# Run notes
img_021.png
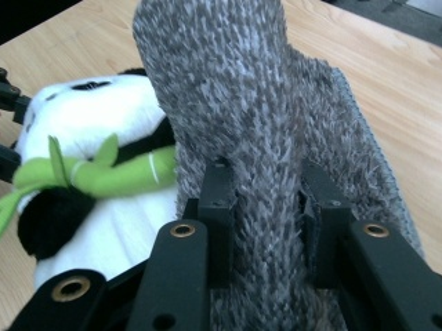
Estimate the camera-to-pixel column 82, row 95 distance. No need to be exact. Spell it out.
Nineteen centimetres

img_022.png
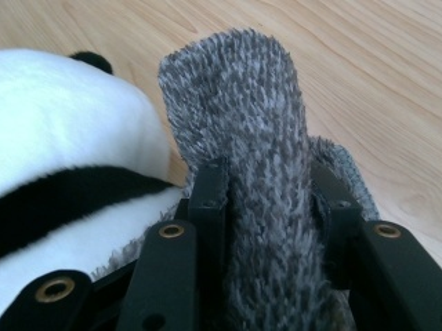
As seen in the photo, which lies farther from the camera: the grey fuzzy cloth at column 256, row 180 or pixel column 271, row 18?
Pixel column 271, row 18

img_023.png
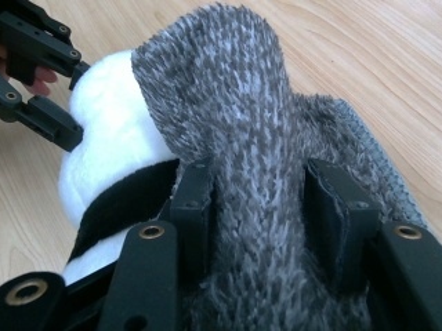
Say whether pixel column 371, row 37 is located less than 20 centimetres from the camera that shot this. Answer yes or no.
No

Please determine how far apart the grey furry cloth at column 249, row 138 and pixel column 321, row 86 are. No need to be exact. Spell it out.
Twenty-one centimetres

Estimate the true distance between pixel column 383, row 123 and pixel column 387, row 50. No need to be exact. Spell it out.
Eight centimetres

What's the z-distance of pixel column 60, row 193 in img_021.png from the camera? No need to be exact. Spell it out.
Fifteen centimetres

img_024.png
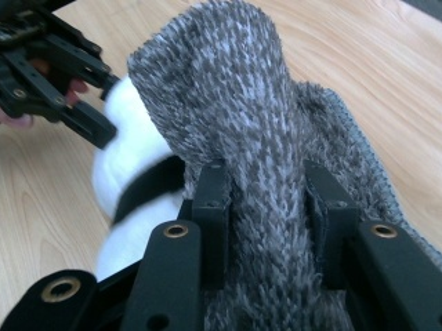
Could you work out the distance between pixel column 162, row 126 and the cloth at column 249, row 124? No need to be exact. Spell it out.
Five centimetres

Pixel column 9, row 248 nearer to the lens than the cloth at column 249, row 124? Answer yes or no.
No

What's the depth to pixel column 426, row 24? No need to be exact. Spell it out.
Thirty-three centimetres

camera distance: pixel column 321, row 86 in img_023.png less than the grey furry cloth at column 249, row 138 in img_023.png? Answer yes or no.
No

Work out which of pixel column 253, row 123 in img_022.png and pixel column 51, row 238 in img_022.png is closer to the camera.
Pixel column 253, row 123 in img_022.png

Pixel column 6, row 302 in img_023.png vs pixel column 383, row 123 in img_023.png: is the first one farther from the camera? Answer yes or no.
No

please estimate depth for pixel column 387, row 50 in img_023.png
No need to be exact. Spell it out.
Twenty-seven centimetres

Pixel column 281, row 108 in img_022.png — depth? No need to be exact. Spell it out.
Nine centimetres

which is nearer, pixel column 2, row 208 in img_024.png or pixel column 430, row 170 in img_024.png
Pixel column 430, row 170 in img_024.png

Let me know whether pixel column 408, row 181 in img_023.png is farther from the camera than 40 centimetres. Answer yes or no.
No

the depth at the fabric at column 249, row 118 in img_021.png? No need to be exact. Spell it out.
Eight centimetres

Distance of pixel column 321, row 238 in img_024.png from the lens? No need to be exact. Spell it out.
Eight centimetres

